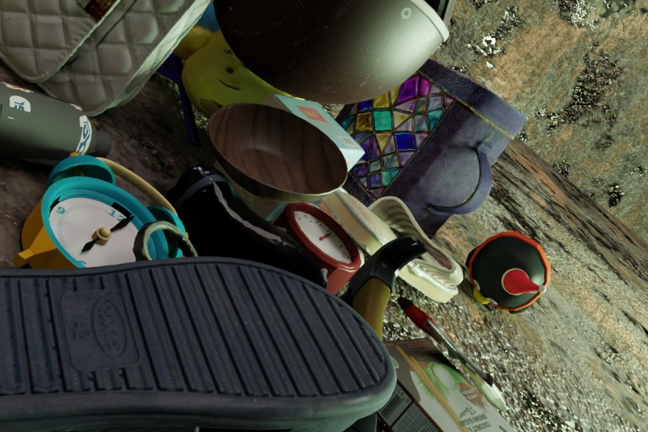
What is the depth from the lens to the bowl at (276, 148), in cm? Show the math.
Edges: (214, 148), (361, 149)
Actual size across the line of sight ≈ 12.0 cm
Size in the image = √((361 - 214)² + (149 - 148)²) = 147 px
Focal length ≈ 720 px
Distance from the camera = focal length · actual size / size in the image = 720 · 12.0 / 147 = 58.8 cm
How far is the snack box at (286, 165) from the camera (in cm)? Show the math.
Edges: (246, 103), (315, 202)
Actual size across the line of sight ≈ 11.6 cm
Size in the image = √((315 - 246)² + (202 - 103)²) = 121 px
Distance from the camera = focal length · actual size / size in the image = 720 · 11.6 / 121 = 69.0 cm
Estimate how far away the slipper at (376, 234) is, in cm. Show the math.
Edges: (342, 188), (449, 301)
Actual size across the line of sight ≈ 15.6 cm
Size in the image = √((449 - 342)² + (301 - 188)²) = 156 px
Distance from the camera = focal length · actual size / size in the image = 720 · 15.6 / 156 = 72.0 cm
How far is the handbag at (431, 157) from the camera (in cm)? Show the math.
Edges: (339, 112), (490, 192)
Actual size across the line of sight ≈ 20.8 cm
Size in the image = √((490 - 339)² + (192 - 112)²) = 171 px
Distance from the camera = focal length · actual size / size in the image = 720 · 20.8 / 171 = 87.6 cm
